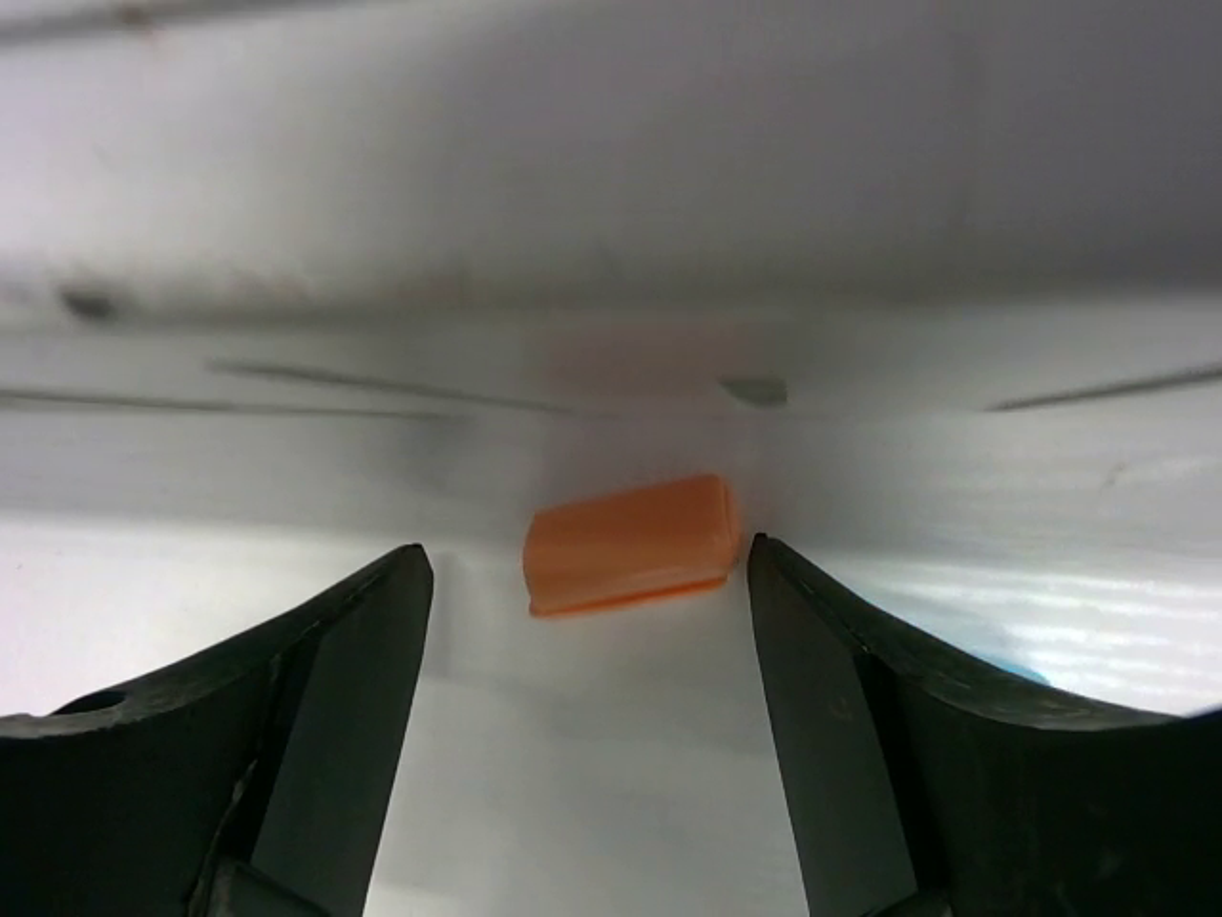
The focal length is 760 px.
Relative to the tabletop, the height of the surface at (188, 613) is 0.0 centimeters.
